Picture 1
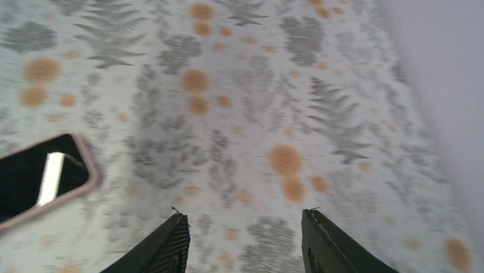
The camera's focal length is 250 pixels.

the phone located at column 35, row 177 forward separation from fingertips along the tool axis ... 5 inches.
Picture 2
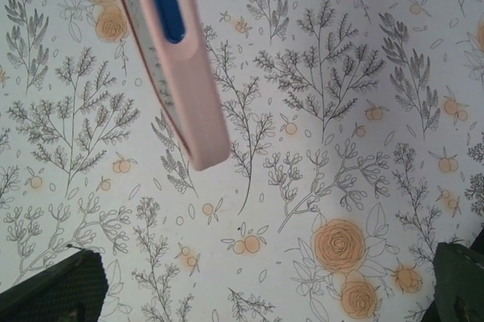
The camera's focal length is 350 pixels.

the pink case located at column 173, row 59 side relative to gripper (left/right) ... Left.
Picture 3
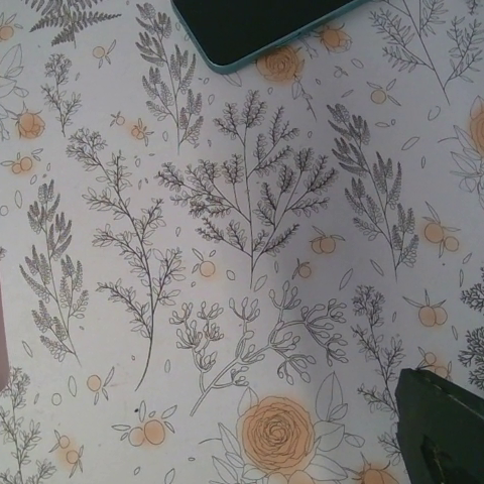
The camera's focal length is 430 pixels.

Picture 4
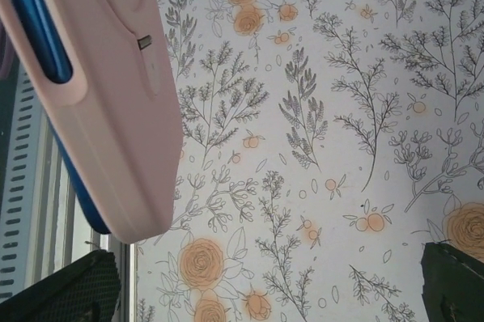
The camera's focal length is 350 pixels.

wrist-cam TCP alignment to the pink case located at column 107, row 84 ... 1 inch left, 2 inches up.
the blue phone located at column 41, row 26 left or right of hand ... Left.
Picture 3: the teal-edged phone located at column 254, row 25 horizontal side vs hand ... Right.
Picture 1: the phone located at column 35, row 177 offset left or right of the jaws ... 9 inches left.
